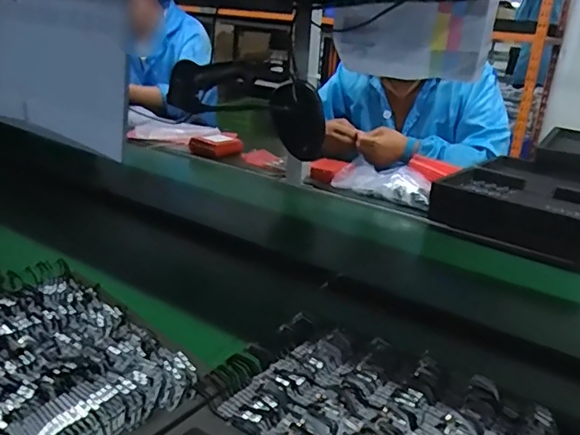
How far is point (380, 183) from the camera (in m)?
1.109
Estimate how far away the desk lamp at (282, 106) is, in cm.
109.0
